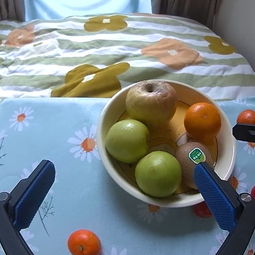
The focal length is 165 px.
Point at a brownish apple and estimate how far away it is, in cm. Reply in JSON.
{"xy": [151, 106], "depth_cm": 19.9}
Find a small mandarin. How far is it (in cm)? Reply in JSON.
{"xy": [84, 244], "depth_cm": 12.9}
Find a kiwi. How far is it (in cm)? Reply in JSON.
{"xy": [190, 162], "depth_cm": 17.7}
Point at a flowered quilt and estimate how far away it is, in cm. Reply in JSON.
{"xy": [83, 57], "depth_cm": 68.5}
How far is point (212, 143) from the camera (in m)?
0.229
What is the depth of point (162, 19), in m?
0.937
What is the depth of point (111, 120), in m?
0.238
